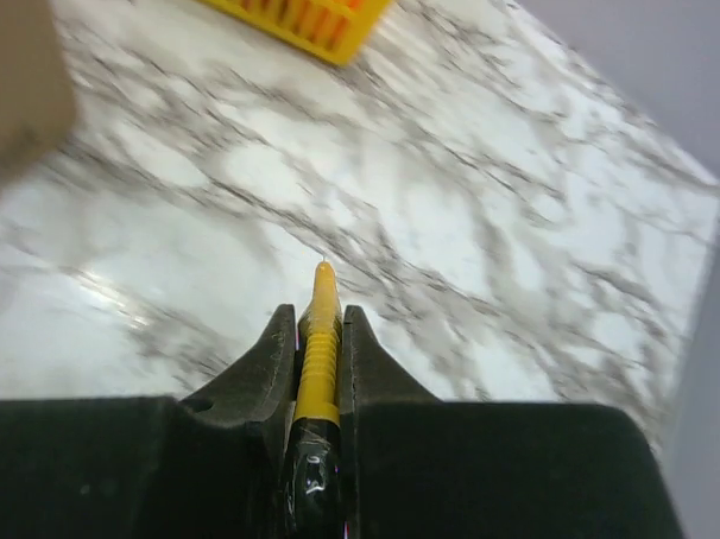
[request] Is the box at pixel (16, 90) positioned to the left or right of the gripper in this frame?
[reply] left
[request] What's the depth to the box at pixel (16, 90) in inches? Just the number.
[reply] 9.5
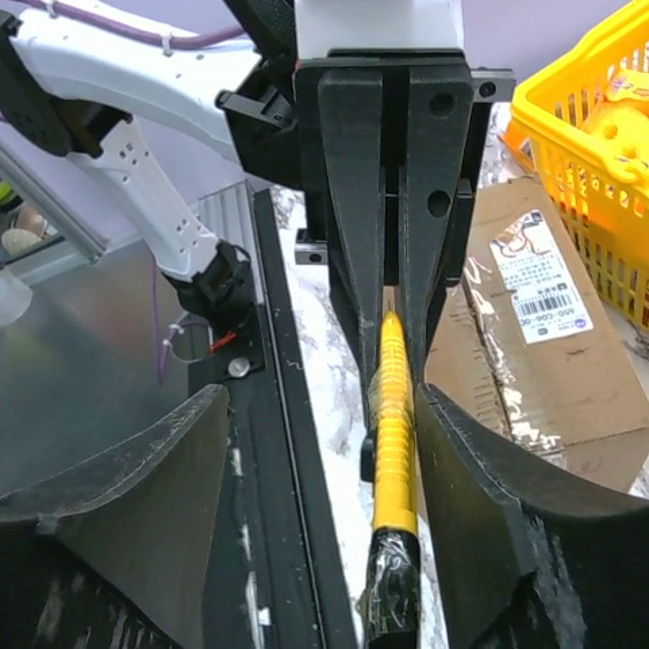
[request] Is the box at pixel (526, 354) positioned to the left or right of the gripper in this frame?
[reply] right
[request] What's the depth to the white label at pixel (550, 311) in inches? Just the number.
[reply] 16.1
